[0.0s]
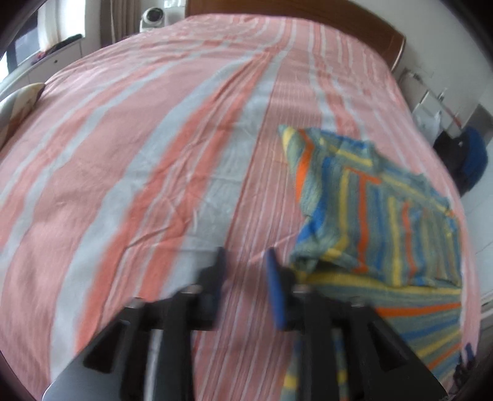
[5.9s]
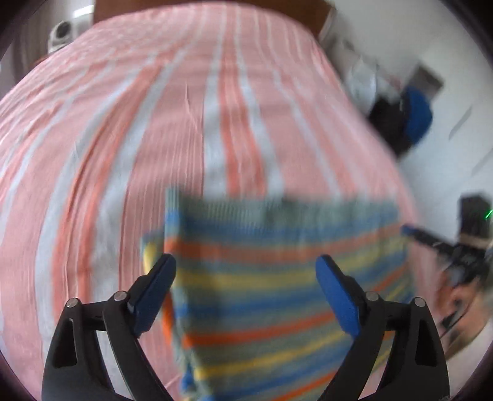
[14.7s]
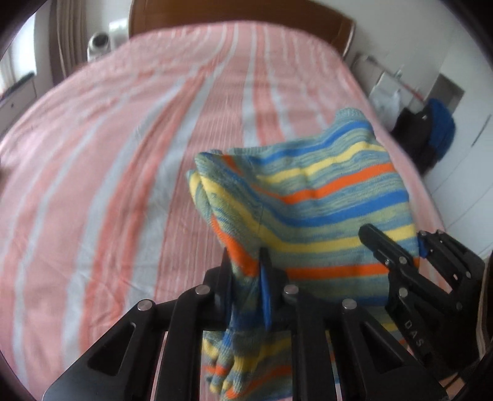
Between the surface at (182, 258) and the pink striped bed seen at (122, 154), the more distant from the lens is the pink striped bed seen at (122, 154).
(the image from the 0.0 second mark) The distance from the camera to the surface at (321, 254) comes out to 4.5 inches.
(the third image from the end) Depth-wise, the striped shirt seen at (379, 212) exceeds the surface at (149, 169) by 0.9 inches.
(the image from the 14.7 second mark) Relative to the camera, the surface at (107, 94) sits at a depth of 13.4 inches.
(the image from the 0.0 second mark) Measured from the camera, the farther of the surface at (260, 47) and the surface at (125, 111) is the surface at (260, 47).
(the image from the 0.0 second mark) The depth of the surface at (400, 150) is 11.1 inches.
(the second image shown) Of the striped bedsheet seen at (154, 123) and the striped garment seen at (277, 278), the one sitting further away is the striped bedsheet.
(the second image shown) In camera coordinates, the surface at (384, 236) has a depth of 9.8 inches.
